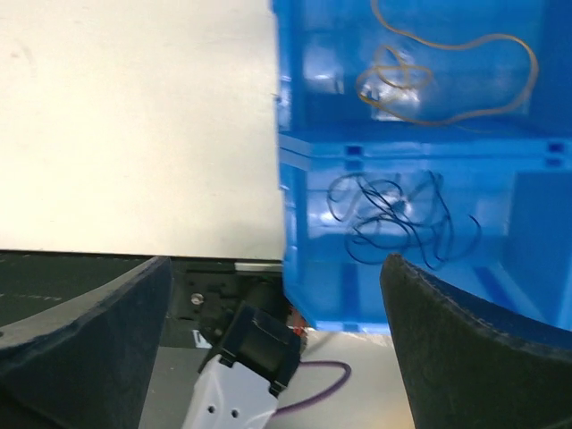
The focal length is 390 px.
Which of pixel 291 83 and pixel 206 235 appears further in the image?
pixel 206 235

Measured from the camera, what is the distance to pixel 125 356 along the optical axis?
104 mm

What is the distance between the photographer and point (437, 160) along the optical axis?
276mm

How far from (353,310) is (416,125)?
0.582 feet

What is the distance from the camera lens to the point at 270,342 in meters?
0.35

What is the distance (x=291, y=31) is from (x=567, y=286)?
29.4 cm

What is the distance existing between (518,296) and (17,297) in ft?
2.00

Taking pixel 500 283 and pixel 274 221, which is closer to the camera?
pixel 500 283

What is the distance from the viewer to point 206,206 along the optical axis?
43.5 cm

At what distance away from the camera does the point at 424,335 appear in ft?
0.35

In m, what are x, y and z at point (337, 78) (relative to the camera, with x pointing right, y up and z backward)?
(0.049, 0.130, -0.369)

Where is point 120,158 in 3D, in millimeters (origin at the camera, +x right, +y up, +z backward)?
(-187, 63, -430)

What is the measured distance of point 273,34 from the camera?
36.5cm

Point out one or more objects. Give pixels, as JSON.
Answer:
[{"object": "black cable", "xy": [396, 219]}]

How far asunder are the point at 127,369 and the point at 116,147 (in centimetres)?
37.1

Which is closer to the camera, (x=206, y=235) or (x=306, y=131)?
(x=306, y=131)

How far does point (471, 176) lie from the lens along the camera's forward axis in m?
0.38

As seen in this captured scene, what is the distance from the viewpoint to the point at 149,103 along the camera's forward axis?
0.40 meters
